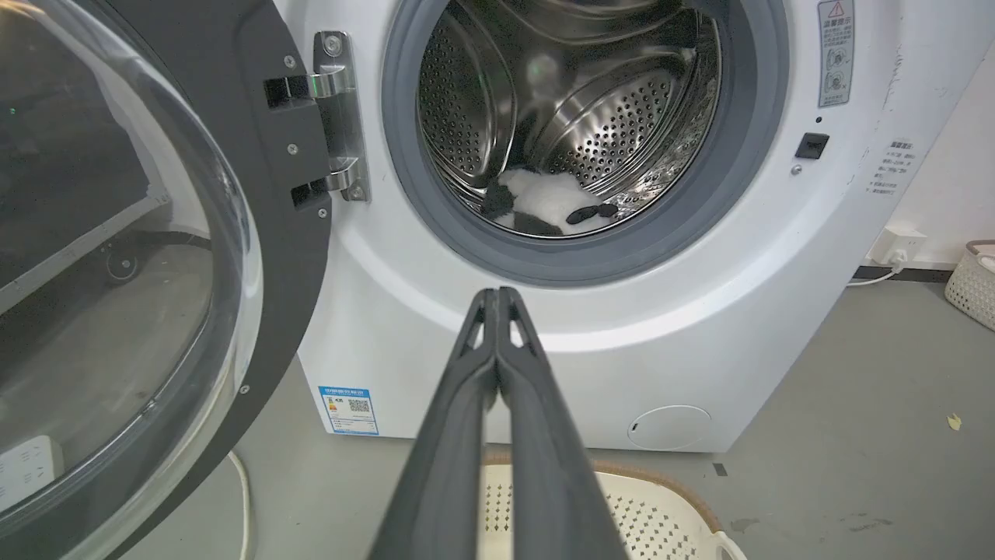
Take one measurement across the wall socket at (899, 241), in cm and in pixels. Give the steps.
Real size ≈ 10.7 cm
Endpoints: (885, 265), (908, 228)
Size in pixels = √((908 − 885)² + (265 − 228)²) = 44 px
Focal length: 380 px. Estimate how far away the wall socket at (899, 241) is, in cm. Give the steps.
Distance = focal length × real size ÷ size in pixels = 380 × 10.7 ÷ 44 = 92.4 cm
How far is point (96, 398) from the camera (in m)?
0.247
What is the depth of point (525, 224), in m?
0.560
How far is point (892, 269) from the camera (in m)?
1.011
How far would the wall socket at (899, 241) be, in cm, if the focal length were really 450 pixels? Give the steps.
Distance = focal length × real size ÷ size in pixels = 450 × 10.7 ÷ 44 = 109.4 cm
